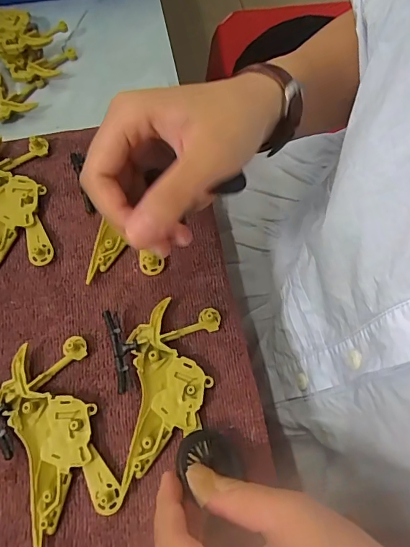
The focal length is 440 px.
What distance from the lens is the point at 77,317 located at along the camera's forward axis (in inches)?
11.36

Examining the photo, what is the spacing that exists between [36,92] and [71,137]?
56 millimetres

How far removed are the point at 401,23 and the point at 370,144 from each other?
0.059 meters

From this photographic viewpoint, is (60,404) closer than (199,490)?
No

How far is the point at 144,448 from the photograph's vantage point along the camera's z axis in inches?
10.20

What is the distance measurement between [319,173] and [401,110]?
199mm

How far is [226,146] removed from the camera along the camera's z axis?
20.2cm

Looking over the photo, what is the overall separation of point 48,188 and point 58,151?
0.031m

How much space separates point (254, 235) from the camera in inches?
15.22

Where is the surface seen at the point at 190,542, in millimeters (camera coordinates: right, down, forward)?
(-6, 106, 189)

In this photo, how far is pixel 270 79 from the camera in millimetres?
233

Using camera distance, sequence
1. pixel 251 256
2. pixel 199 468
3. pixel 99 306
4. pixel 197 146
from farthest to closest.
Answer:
pixel 251 256 → pixel 99 306 → pixel 199 468 → pixel 197 146

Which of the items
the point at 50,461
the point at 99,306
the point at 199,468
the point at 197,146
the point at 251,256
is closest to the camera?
the point at 197,146

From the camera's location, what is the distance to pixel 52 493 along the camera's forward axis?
25.2 centimetres

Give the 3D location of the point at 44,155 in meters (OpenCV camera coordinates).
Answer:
(-0.117, -0.087, 0.319)

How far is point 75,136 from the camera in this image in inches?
13.12

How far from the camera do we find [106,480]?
10.14 inches

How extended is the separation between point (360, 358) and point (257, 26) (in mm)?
749

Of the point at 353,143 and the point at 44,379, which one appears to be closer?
the point at 353,143

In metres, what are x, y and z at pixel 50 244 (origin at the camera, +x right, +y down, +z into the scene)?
(-0.103, -0.021, 0.299)

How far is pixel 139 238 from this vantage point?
19.2 centimetres

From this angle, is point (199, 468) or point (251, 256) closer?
point (199, 468)

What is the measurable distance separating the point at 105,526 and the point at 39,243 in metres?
0.171
